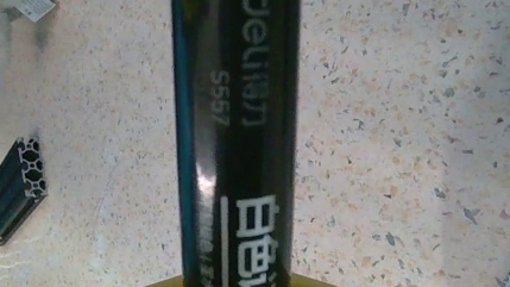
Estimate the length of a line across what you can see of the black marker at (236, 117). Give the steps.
True span ≈ 1.4 cm
Opposite edges: (176, 117), (295, 117)
Span in pixels = 295 - 176 = 119 px
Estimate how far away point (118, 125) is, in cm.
33.4
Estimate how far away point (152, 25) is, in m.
0.303
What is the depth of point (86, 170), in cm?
37.1
